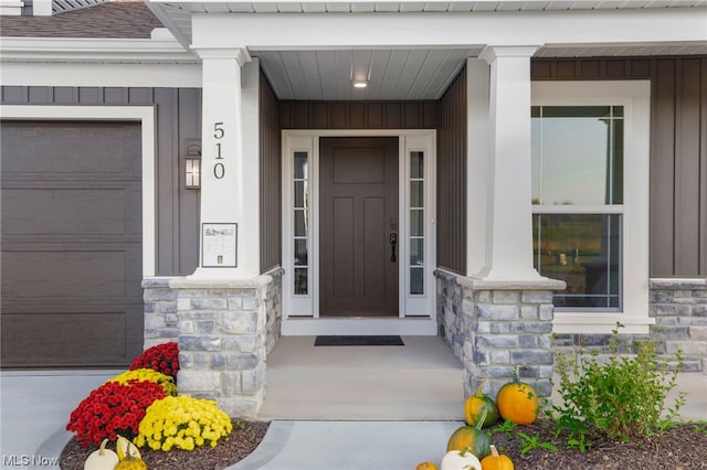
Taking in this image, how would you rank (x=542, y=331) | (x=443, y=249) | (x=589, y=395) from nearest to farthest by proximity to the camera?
1. (x=589, y=395)
2. (x=542, y=331)
3. (x=443, y=249)

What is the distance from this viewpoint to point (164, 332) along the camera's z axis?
4.82 meters

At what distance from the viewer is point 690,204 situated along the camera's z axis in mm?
4719

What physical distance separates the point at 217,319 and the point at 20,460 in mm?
1330

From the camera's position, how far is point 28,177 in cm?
495

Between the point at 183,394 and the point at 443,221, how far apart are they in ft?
10.3

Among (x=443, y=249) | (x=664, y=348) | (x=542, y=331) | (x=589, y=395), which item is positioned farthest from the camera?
(x=443, y=249)

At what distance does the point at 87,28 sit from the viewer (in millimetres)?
4988

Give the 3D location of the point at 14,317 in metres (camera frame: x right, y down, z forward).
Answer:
(-3.12, 0.76, 4.92)

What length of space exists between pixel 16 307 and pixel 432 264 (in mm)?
4122

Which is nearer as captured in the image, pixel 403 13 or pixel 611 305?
pixel 403 13

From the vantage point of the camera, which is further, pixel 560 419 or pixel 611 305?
pixel 611 305

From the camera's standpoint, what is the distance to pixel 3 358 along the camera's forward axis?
4.91m

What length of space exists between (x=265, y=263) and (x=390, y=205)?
191 centimetres

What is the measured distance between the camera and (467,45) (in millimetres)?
3645

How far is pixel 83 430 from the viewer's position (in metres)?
3.04

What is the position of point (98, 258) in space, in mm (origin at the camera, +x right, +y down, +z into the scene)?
(-2368, 221, 4965)

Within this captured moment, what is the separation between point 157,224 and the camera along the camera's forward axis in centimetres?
489

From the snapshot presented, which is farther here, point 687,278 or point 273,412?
point 687,278

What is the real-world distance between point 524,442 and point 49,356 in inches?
167

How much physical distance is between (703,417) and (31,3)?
668cm

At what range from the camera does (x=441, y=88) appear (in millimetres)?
5324

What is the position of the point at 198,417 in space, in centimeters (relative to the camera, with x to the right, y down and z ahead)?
(-90, 106, 308)
